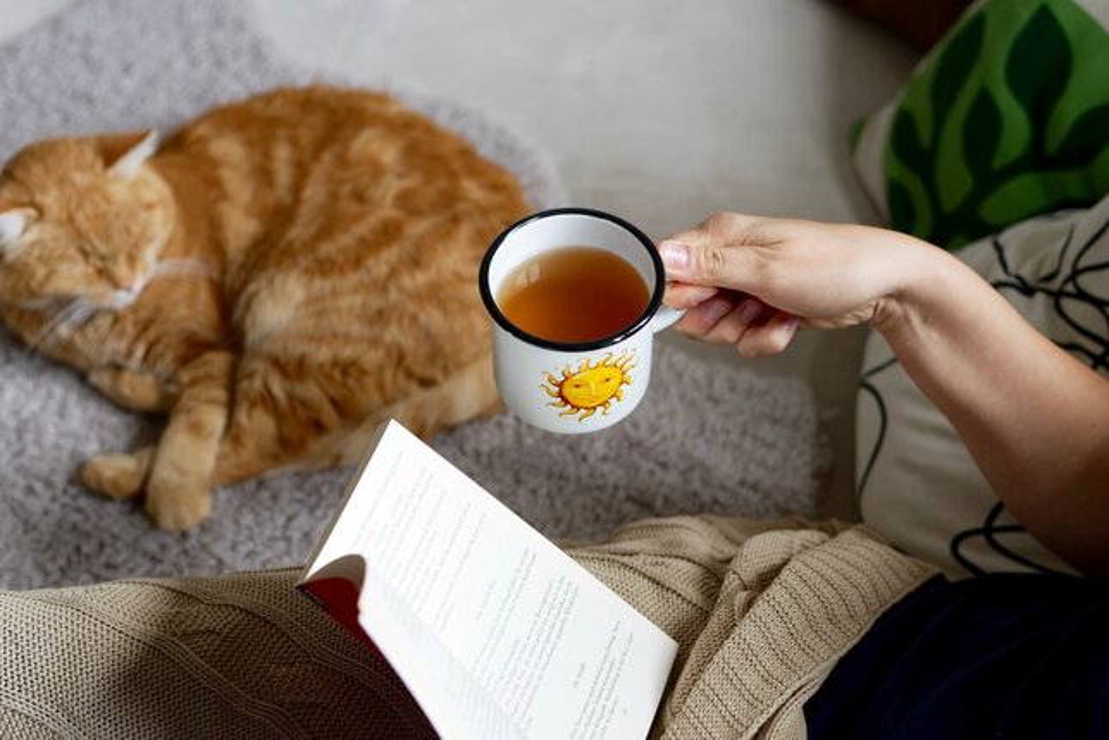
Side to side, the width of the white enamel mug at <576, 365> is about 8 centimetres.
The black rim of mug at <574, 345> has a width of 8 centimetres.
